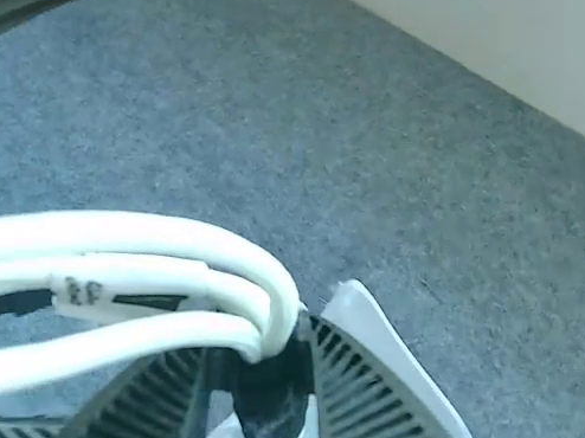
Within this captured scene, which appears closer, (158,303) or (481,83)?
(158,303)

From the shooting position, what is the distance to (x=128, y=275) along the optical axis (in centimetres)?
8.2

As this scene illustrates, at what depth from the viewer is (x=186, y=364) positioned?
0.106m

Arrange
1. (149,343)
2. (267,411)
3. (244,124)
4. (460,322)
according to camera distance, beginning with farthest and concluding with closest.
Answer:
(244,124), (460,322), (267,411), (149,343)

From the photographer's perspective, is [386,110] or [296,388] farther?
[386,110]

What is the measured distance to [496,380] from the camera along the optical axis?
36.5 centimetres

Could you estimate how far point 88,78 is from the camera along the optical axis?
52.9 centimetres

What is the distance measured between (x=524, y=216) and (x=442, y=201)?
6.5 centimetres

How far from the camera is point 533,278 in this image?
1.325 feet

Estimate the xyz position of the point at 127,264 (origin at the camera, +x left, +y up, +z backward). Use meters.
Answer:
(0.025, -0.007, -0.082)

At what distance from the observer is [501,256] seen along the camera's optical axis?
415mm

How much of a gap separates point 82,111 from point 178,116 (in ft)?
0.296

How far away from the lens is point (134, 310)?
91mm

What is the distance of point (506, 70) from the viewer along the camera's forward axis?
509 millimetres

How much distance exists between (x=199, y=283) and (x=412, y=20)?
541 mm

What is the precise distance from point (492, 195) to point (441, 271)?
89mm

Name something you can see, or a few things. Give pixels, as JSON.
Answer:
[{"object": "looped white cable", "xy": [139, 255]}]

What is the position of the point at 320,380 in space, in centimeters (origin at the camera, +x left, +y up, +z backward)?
(-0.5, -3.2, -10.5)
